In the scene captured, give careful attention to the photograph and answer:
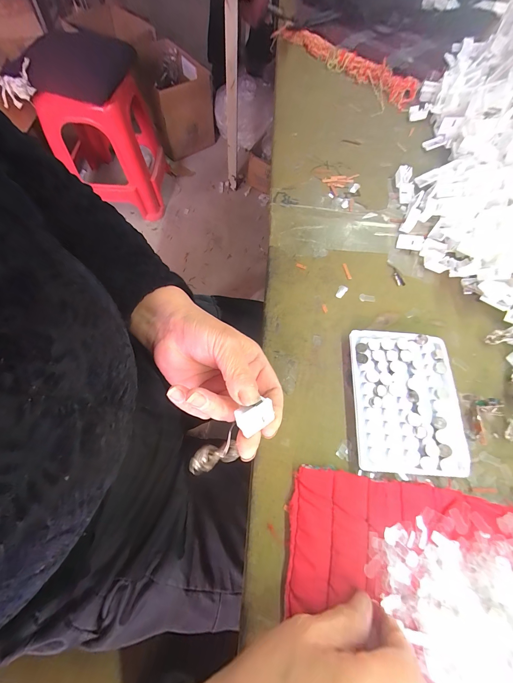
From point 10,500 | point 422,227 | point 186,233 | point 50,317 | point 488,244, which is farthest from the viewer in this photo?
point 186,233

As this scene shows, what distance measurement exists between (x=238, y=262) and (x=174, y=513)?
1080mm

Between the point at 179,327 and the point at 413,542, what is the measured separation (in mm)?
251

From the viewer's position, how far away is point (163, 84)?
1368 millimetres

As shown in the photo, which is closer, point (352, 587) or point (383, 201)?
point (352, 587)

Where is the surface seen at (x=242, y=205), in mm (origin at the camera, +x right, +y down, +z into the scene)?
(-68, -646, 1315)

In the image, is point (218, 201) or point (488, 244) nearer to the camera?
point (488, 244)

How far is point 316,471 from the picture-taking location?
235mm

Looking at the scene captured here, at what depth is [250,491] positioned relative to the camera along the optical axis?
23.5 centimetres

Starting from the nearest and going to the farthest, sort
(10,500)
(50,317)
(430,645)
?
(10,500) < (50,317) < (430,645)

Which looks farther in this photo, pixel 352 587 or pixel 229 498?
pixel 229 498

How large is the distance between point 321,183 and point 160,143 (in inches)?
48.58

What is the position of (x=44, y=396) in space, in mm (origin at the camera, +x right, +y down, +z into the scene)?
(-113, 29, 146)

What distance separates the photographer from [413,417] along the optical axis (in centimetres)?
25.1

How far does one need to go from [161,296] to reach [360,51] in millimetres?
619

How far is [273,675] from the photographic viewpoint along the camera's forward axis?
0.146m

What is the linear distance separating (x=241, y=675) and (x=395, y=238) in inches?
16.12

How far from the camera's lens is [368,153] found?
0.402 meters

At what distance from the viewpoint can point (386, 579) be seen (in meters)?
0.209

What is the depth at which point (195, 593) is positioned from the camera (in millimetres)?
280

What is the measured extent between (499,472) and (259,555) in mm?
221

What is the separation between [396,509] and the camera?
8.86 inches

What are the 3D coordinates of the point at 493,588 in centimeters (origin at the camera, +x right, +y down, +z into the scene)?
(17.5, 18.3, 20.5)
